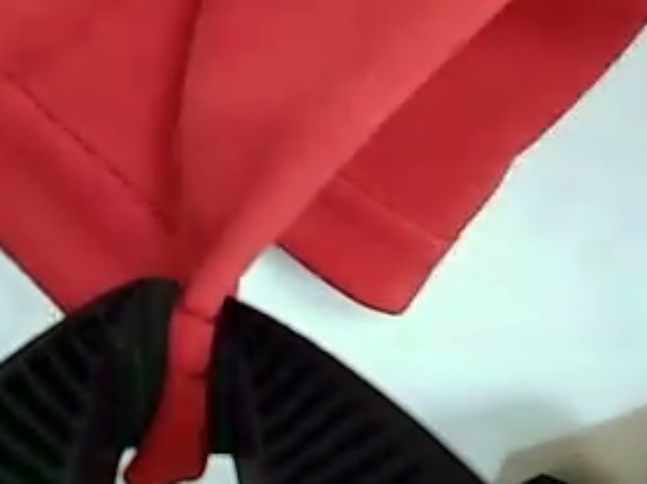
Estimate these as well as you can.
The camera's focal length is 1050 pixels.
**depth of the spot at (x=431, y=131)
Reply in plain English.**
From the look of it, the spot at (x=431, y=131) is 18.1 cm from the camera.

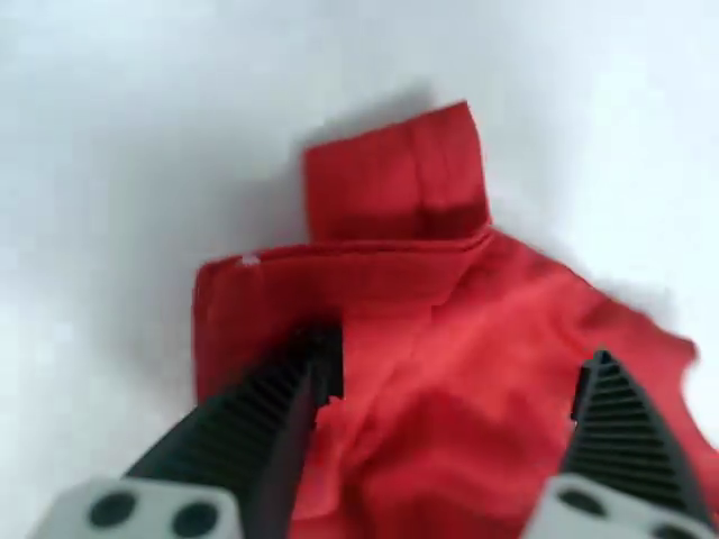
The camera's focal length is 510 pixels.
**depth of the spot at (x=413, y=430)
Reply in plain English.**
From the look of it, the spot at (x=413, y=430) is 15.0 cm from the camera.

